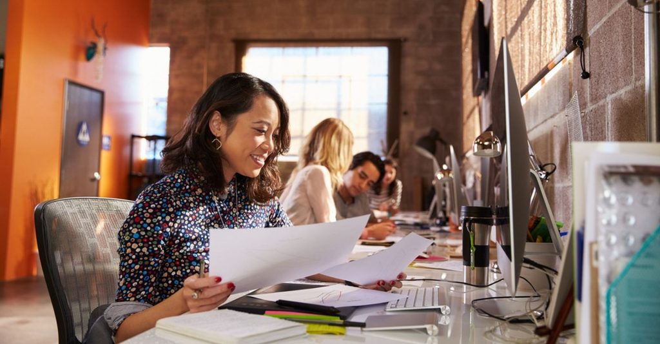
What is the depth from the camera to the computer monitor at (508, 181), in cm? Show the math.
Edge pixels: (503, 37), (513, 294)
True size across the view ≈ 36.7 cm
Apparent size = √((513 − 503)² + (294 − 37)²) = 257 px
Focal length ≈ 550 px
Depth = focal length × true size / apparent size = 550 × 36.7 / 257 = 78.5 cm
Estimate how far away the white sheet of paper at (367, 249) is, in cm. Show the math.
Edge pixels: (354, 246), (386, 248)
True size across the view ≈ 12.5 cm
Apparent size = √((386 − 354)² + (248 − 246)²) = 32 px
Depth = focal length × true size / apparent size = 550 × 12.5 / 32 = 214.8 cm
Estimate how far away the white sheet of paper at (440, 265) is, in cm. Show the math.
Edge pixels: (414, 262), (463, 265)
True size across the view ≈ 14.8 cm
Apparent size = √((463 − 414)² + (265 − 262)²) = 49 px
Depth = focal length × true size / apparent size = 550 × 14.8 / 49 = 166.1 cm
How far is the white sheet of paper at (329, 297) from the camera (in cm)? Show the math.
Edge pixels: (250, 296), (406, 296)
True size across the view ≈ 28.8 cm
Apparent size = 406 − 250 = 156 px
Depth = focal length × true size / apparent size = 550 × 28.8 / 156 = 101.5 cm
